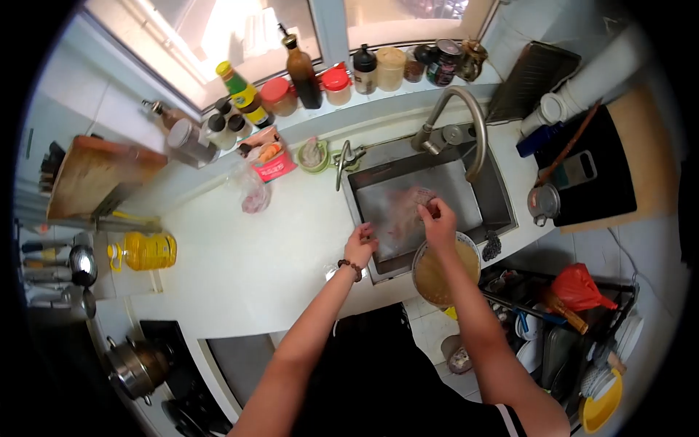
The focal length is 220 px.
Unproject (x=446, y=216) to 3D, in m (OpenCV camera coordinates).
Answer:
(0.195, 0.006, 0.451)

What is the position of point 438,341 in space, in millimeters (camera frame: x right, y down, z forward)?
(609, 934, 1359)

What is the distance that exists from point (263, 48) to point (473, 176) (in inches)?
58.12

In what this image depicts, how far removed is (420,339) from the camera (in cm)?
139.9

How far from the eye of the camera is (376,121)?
708 mm

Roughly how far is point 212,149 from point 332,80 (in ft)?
1.325

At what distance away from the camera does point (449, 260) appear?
1.398 feet

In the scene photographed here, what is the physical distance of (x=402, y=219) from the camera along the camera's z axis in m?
0.565

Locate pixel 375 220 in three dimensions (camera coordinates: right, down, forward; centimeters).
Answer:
(8.6, 2.9, 95.8)

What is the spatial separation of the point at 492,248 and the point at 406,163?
434 mm

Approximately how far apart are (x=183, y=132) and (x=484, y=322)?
0.819 m

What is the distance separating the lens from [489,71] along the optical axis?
596 mm

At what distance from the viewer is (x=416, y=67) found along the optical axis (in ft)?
1.762

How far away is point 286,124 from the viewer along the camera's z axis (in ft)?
1.976

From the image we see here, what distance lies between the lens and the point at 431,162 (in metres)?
0.839

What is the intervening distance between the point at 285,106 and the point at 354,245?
1.393 feet

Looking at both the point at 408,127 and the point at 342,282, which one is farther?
the point at 408,127

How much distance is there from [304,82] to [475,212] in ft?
2.803

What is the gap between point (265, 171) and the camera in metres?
0.669
